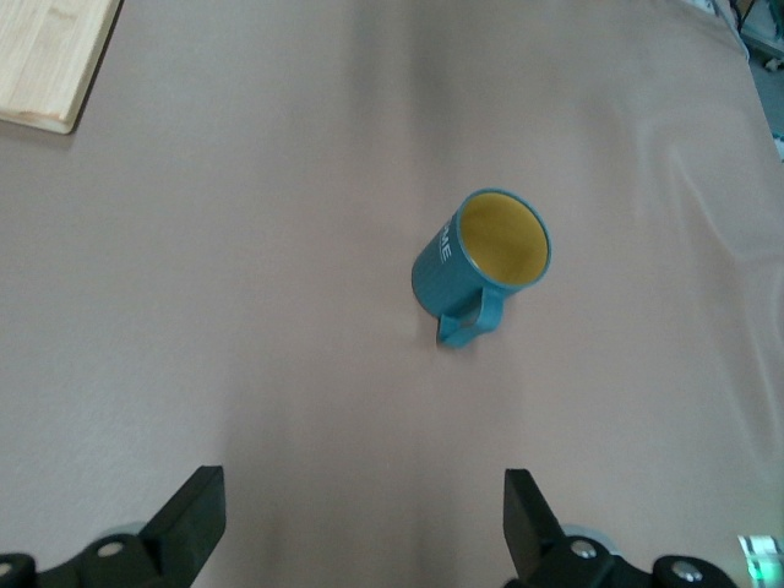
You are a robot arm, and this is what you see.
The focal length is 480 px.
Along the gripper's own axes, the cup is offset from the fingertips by 90 millimeters to the right, 79 millimeters up and 258 millimeters forward.
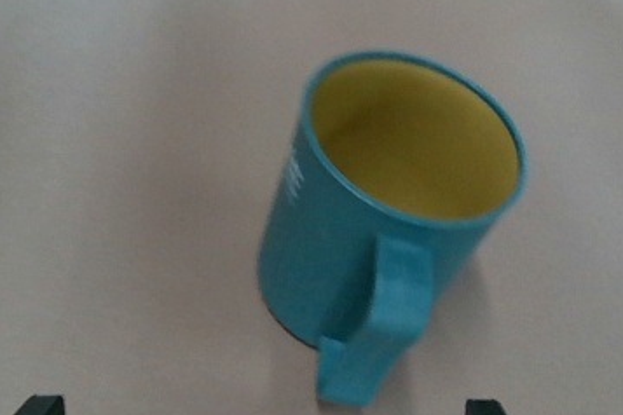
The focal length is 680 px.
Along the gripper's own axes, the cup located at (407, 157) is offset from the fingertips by 50 millimeters to the right, 51 millimeters up and 123 millimeters forward.
